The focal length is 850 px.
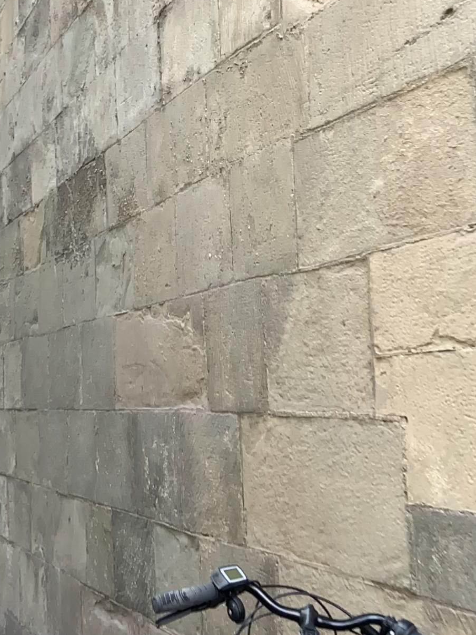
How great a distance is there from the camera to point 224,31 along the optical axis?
2.36 m

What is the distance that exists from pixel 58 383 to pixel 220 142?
1.71 m

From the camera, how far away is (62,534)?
11.9ft

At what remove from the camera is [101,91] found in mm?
3158

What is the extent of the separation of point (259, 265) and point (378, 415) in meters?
0.57

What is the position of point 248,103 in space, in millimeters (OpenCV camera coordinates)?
(27, -569, 2244)

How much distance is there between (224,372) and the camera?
2.33 m

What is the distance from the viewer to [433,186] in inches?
65.4

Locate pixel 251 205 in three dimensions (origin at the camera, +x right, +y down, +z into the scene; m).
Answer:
(0.04, -0.29, 2.22)

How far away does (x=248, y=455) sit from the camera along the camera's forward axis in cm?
223

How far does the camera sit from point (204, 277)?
2.46m

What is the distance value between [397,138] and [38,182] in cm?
250

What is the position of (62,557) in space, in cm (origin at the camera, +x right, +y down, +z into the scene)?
(-75, 102, 362)

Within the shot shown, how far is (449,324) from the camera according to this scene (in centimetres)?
162

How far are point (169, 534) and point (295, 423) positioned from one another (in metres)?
0.84

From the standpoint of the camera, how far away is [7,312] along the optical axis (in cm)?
447

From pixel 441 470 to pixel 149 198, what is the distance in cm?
155
